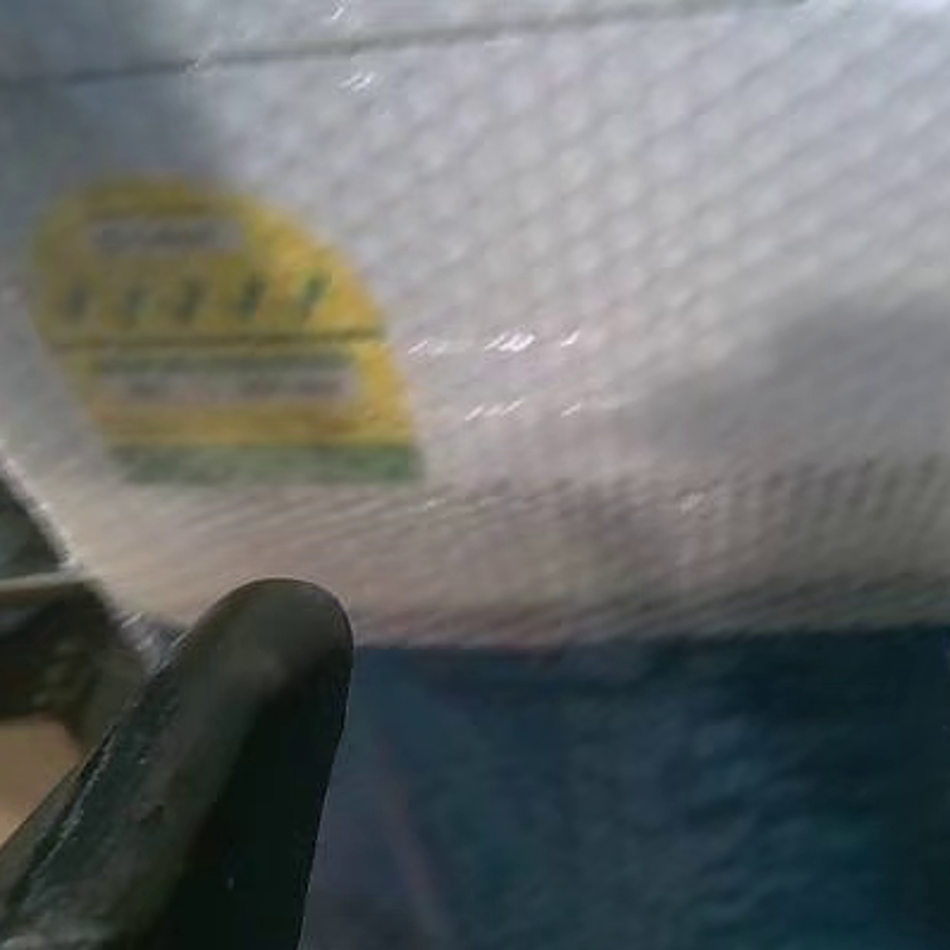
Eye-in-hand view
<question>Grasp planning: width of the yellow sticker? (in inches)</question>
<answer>3.1 inches.</answer>
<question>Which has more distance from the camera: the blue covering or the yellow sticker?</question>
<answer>The blue covering.</answer>
